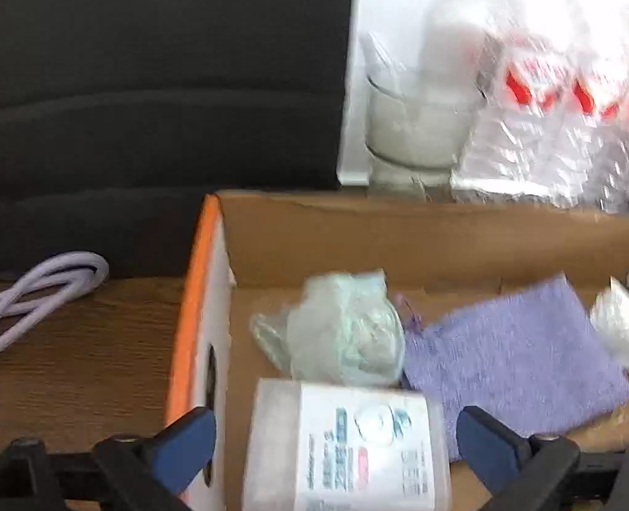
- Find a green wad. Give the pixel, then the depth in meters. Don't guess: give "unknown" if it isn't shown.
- (x=339, y=330), 0.21 m
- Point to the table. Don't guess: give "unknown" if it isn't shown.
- (x=33, y=379)
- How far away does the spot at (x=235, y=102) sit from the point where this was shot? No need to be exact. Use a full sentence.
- The spot at (x=235, y=102) sits 0.24 m from the camera.
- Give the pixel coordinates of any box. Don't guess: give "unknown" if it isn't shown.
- (x=437, y=234)
